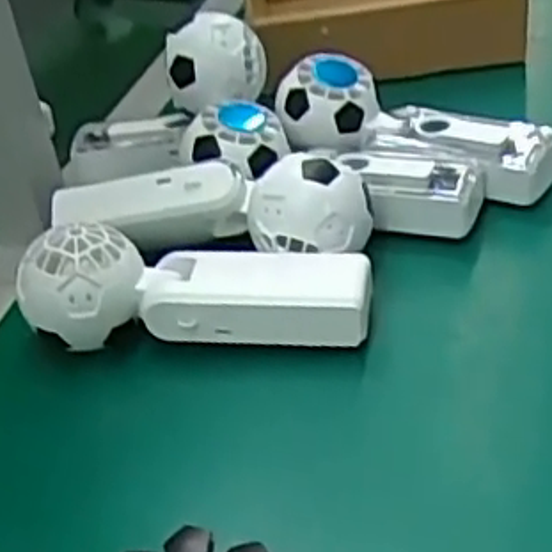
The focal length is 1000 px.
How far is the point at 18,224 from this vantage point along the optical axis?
23.38 inches

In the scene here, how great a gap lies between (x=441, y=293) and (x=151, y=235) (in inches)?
6.25

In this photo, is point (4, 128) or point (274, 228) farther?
point (4, 128)

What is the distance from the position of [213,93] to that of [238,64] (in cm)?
2.3

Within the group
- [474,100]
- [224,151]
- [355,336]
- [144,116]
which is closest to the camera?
[355,336]

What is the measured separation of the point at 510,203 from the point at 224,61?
0.599 ft

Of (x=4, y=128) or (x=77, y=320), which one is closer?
(x=77, y=320)

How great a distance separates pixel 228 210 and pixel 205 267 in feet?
0.159

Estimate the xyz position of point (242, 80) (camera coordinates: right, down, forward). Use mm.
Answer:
(-20, -114, 590)

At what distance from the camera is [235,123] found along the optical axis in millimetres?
567

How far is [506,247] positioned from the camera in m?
0.536

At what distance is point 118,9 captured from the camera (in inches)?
40.70

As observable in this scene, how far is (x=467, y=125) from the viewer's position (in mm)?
563

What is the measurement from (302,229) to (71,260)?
11.2 cm

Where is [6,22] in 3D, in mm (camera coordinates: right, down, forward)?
(-142, -134, 531)

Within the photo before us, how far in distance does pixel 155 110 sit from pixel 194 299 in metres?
0.204

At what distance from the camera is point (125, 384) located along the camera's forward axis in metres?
0.479

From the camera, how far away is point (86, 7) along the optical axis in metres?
1.070

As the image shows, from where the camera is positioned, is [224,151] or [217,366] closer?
[217,366]

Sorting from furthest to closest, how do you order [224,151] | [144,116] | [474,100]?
1. [474,100]
2. [144,116]
3. [224,151]

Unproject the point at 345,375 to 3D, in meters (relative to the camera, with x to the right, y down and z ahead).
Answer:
(0.032, 0.046, 0.460)

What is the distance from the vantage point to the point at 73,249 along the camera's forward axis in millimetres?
477

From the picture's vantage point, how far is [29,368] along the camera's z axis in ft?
1.589
